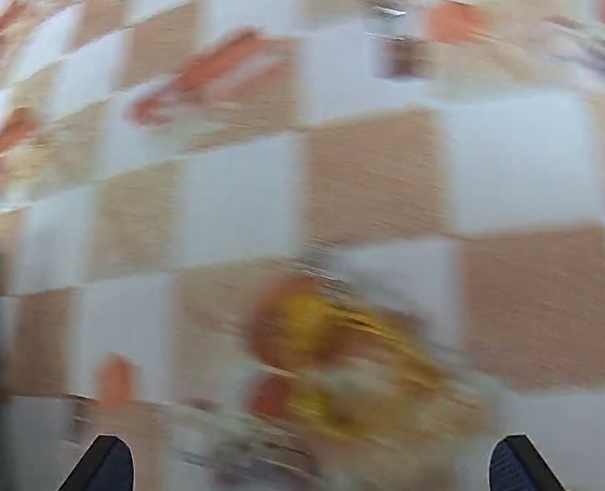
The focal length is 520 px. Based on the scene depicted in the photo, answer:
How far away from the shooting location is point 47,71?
36.6 cm

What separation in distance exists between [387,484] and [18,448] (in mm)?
221

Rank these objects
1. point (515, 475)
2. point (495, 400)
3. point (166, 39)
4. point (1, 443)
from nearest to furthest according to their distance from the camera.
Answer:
point (515, 475), point (495, 400), point (1, 443), point (166, 39)

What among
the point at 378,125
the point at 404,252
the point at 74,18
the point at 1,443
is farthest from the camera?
the point at 74,18

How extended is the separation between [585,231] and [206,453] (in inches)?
7.32

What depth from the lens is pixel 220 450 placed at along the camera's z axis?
212 mm

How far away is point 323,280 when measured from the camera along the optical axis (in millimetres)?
220

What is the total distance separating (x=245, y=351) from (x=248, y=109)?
0.412 feet

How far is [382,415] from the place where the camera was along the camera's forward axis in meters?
0.19

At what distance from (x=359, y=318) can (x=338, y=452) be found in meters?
0.06

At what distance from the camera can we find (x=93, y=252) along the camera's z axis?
0.917 ft

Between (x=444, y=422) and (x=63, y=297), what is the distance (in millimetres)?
218

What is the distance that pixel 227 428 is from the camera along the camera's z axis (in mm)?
215

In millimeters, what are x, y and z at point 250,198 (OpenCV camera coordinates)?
(-25, -23, 248)

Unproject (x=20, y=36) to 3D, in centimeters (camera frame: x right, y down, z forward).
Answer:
(-26.0, -20.2, 40.9)

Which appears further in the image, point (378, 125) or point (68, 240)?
point (68, 240)

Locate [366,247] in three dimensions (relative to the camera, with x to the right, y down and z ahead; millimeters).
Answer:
(27, 1, 217)

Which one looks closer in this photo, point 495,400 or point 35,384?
point 495,400

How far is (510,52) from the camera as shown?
0.725ft

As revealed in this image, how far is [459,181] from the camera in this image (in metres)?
0.21

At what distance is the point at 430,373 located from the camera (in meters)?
0.19

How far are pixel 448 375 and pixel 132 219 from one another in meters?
0.18

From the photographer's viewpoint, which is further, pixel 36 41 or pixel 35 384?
pixel 36 41
